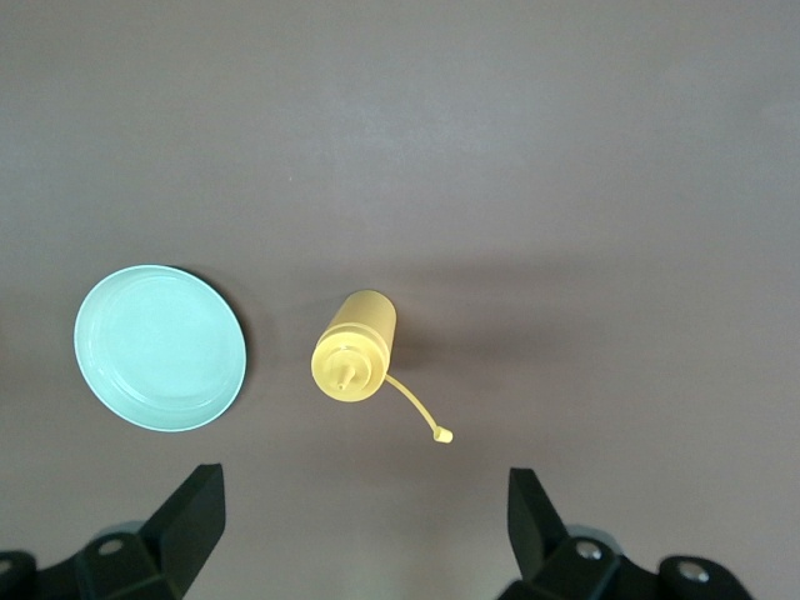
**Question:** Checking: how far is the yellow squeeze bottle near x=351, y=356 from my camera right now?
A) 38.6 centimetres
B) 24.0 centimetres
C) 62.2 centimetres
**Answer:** A) 38.6 centimetres

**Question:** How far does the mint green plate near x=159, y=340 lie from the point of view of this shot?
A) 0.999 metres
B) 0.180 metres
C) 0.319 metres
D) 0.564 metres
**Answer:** D) 0.564 metres

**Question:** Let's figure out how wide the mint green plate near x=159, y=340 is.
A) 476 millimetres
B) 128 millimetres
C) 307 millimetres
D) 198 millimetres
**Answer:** D) 198 millimetres

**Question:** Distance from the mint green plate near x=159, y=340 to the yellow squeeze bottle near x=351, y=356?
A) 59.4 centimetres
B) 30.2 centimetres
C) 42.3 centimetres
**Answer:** B) 30.2 centimetres

